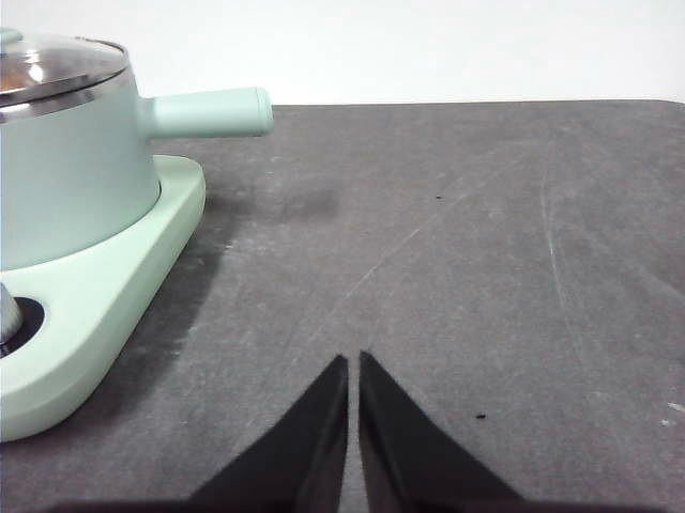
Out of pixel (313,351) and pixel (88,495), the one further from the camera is pixel (313,351).
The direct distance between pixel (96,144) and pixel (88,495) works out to 179 millimeters.
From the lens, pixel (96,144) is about 269 millimeters away.
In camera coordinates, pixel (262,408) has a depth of 254 millimeters.
